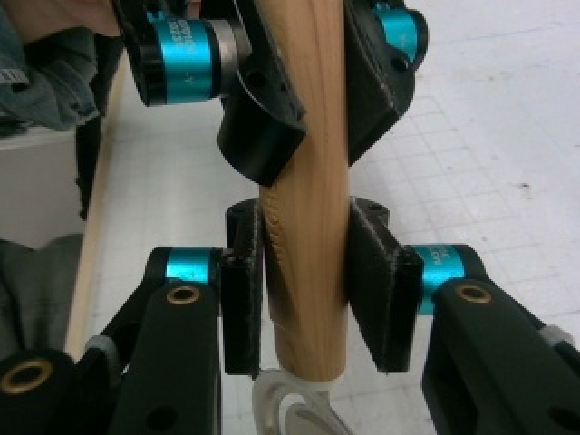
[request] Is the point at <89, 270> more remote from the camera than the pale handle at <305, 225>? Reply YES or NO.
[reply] YES.
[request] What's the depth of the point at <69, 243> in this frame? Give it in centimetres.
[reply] Approximately 32 centimetres.
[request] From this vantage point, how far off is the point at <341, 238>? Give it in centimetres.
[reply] Approximately 9 centimetres.
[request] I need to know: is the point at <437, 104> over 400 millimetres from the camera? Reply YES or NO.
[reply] NO.
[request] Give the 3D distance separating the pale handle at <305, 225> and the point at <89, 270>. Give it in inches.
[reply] Approximately 7 inches.
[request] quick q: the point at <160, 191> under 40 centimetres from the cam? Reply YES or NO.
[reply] YES.
